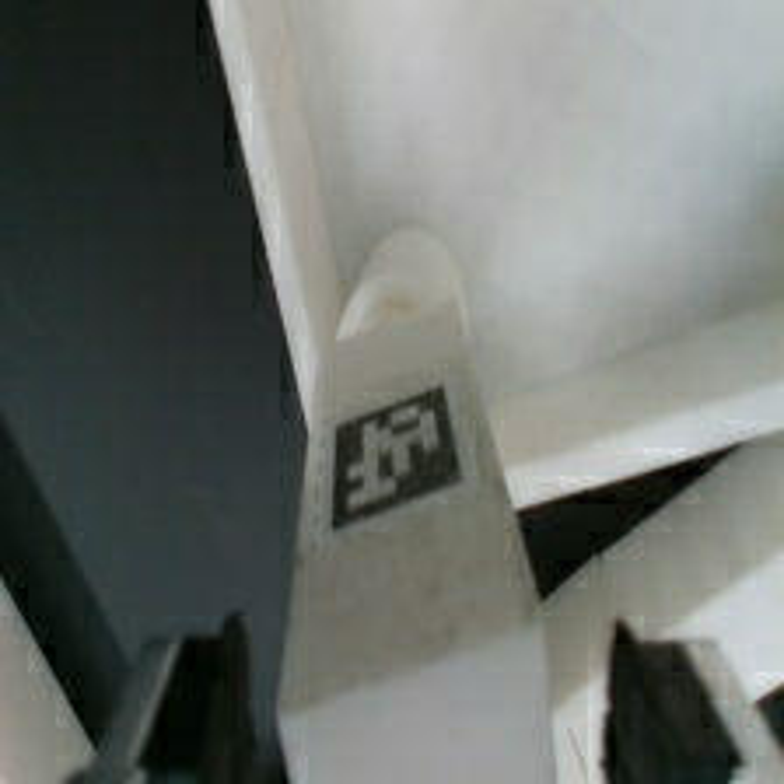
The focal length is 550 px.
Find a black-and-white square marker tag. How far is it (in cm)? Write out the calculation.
Pixel: (393, 456)
Edges: (337, 477), (448, 434)
Apparent size = √((448 - 337)² + (477 - 434)²) = 119 px
Physical size ≈ 2.0 cm
Distance from the camera = focal length × physical size / apparent size = 550 × 2.0 / 119 = 9.2 cm
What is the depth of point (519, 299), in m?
0.16
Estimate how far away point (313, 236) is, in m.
0.15
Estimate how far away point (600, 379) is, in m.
0.15
